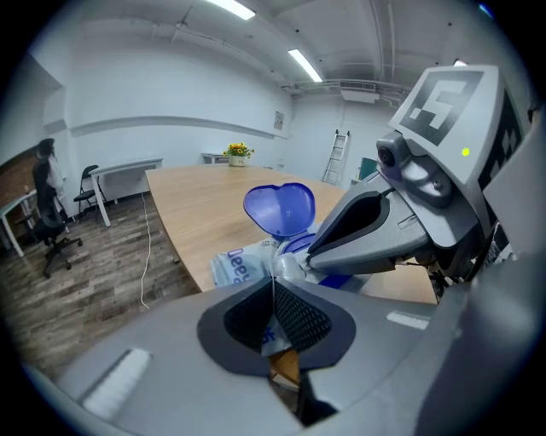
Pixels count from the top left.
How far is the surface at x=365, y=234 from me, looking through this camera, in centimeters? 8.1
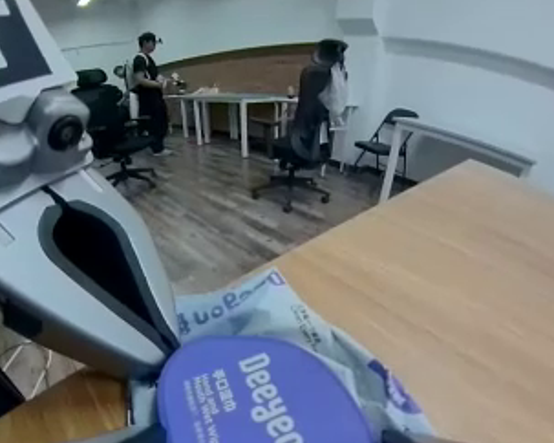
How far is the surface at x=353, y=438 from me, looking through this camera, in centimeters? 7.0
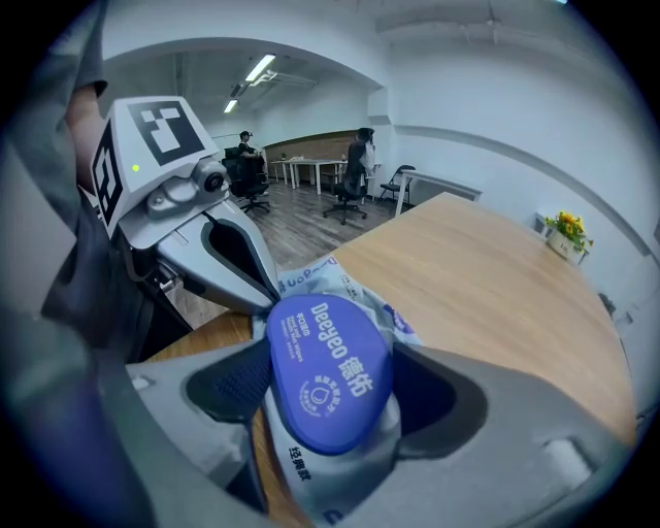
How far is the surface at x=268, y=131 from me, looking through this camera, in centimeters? 404.8
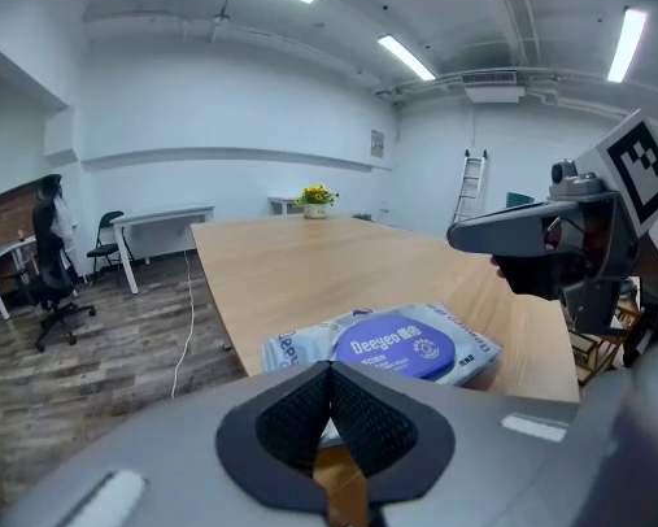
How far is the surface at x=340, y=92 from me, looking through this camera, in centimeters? 288.3
